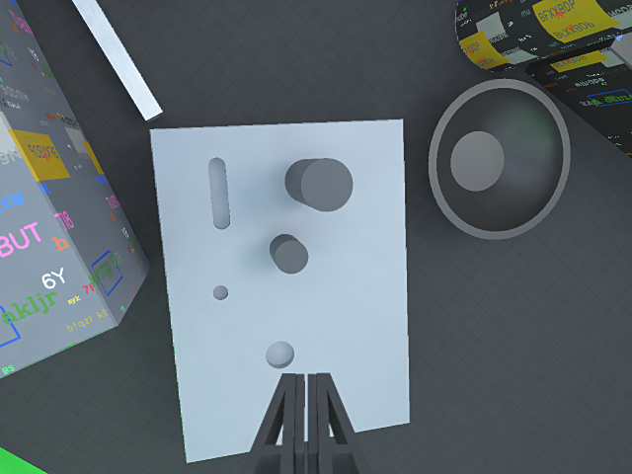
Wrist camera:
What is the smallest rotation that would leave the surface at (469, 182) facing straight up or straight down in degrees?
around 0°

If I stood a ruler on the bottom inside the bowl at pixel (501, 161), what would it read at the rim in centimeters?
around 2 centimetres

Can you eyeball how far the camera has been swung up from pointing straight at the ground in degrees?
around 15°

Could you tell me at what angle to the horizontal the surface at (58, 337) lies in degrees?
around 0°

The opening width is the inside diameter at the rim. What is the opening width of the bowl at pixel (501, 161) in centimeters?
around 8 centimetres

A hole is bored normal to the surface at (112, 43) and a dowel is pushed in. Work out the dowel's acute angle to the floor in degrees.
around 90°

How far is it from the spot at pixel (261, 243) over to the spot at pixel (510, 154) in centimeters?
around 16 centimetres

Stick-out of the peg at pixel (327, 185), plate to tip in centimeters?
around 4 centimetres

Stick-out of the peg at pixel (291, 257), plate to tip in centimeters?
around 2 centimetres

